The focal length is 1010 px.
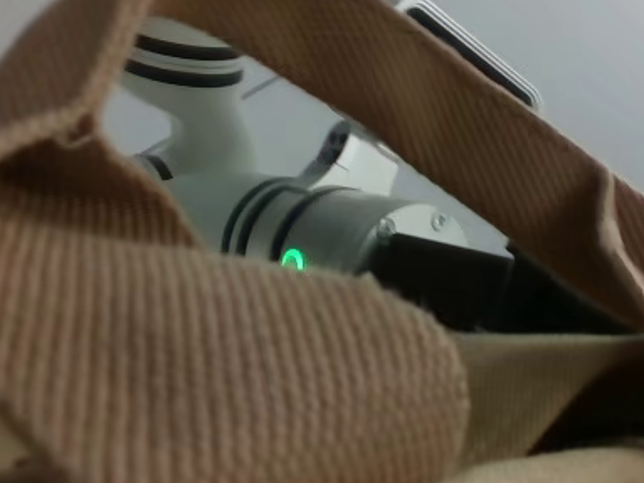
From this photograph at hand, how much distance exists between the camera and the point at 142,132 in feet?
2.71

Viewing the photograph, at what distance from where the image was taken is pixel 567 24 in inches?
34.90

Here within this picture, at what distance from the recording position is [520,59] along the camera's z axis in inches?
34.82

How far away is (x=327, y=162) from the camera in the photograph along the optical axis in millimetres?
358

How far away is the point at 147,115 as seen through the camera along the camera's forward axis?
0.82m

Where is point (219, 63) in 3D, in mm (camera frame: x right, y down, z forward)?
(-42, -73, 424)

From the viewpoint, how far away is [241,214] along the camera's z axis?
0.36m

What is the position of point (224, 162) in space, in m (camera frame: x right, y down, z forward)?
(-0.042, -0.034, 0.449)

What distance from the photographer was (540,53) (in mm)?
887

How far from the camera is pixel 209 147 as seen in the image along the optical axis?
0.45 meters

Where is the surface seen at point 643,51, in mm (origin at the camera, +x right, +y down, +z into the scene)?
(287, -170, 909)

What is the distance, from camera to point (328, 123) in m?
0.86
